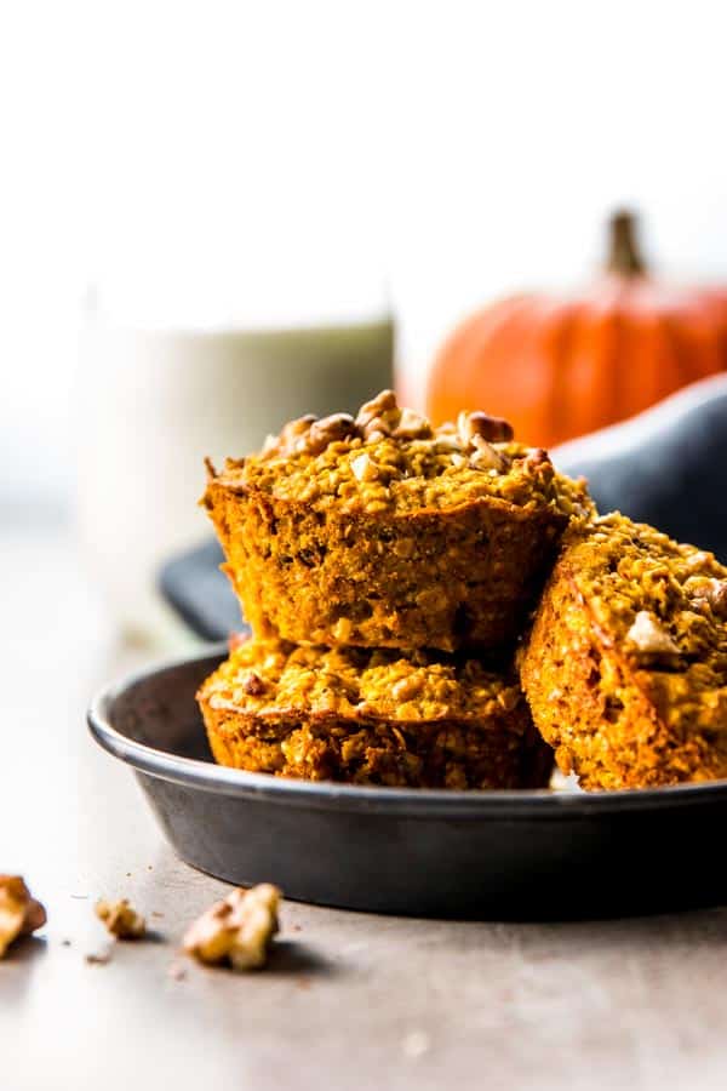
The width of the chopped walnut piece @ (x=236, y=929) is 17 mm.
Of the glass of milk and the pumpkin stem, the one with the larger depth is the pumpkin stem.
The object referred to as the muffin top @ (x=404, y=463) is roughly 65 mm long.
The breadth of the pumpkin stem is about 11 mm.
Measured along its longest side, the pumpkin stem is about 23 mm.
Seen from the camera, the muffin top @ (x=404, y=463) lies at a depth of 477 mm.
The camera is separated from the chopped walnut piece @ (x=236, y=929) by 431 mm.
